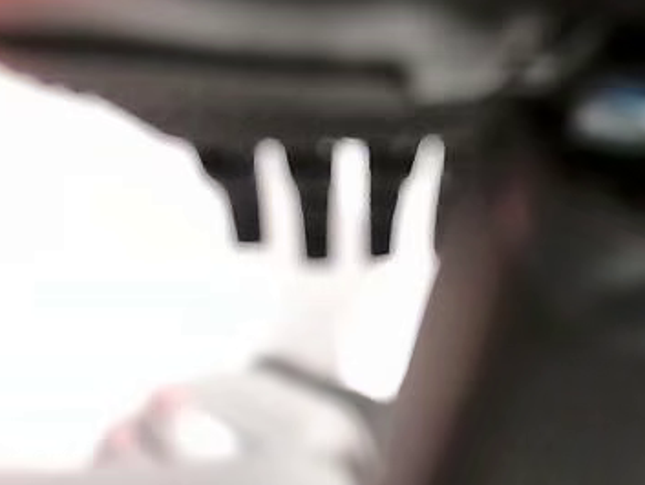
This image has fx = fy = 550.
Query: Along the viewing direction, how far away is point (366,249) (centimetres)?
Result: I'd say 14.1 cm.
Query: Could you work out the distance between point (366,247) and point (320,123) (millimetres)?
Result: approx 78 mm
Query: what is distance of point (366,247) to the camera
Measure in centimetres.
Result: Point (366,247) sits about 14.1 cm away.
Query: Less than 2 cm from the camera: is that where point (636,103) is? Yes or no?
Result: no
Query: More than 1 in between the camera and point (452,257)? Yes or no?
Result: yes
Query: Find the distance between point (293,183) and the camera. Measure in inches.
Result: 5.1 in, roughly.
